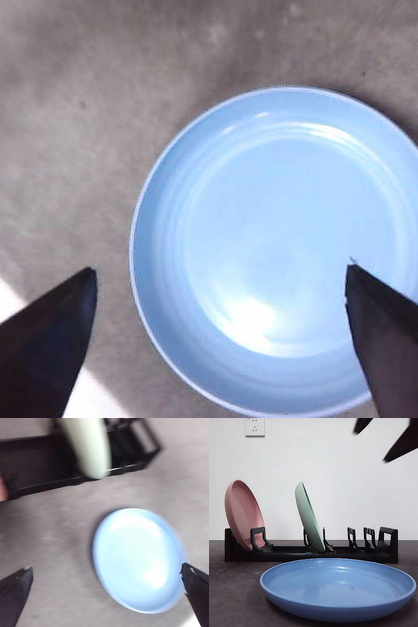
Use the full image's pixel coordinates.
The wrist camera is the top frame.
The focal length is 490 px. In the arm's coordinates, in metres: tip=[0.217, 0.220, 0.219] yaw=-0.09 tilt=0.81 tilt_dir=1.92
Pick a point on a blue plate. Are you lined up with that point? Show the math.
Blue plate: at (292, 249)
Spot straight below the gripper: (352, 318)
Gap right in the image ≈ -0.032 m
Gap up in the image ≈ 0.041 m
Image right, in the arm's axes = (cos(yaw), sin(yaw)) = (cos(-0.09), sin(-0.09)) = (0.996, -0.090)
Image up, in the arm's axes = (-sin(yaw), cos(yaw)) = (0.090, 0.996)
Move = gap right × image right + gap up × image up = -0.032 × (0.996, -0.090) + 0.041 × (0.090, 0.996) = (-0.028, 0.044) m
Goal = tip + move = (0.217, 0.220) + (-0.028, 0.044) = (0.189, 0.264) m
Length of the move = √((-0.028)² + 0.044²) = 0.052 m
Lined up (within 0.02 m)? 0.052 ≥ 0.02, so no
